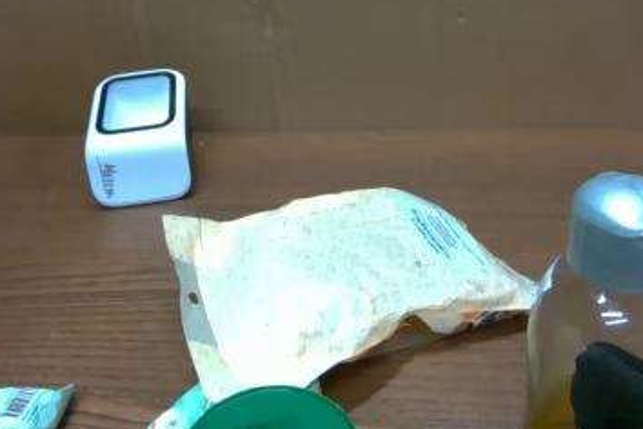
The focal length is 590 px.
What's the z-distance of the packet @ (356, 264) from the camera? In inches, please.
13.7in
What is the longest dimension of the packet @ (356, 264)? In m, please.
0.189m
